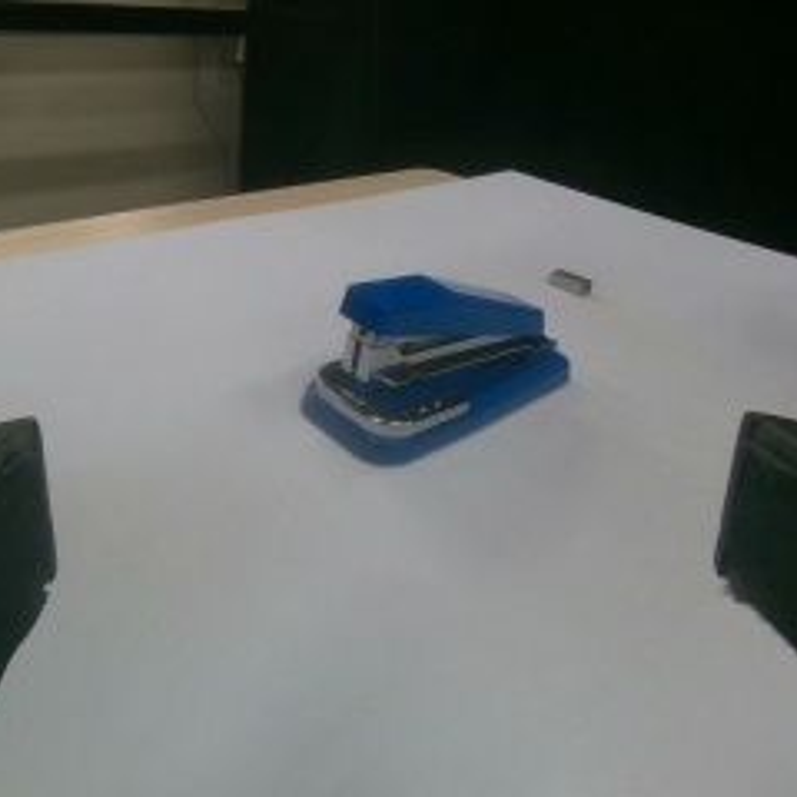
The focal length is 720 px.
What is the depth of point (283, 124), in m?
1.553
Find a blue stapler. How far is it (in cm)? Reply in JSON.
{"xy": [449, 356], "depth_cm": 30.6}
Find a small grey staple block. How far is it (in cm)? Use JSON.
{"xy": [569, 280], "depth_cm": 45.3}
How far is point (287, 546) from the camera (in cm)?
23.6
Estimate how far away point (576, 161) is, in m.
1.001
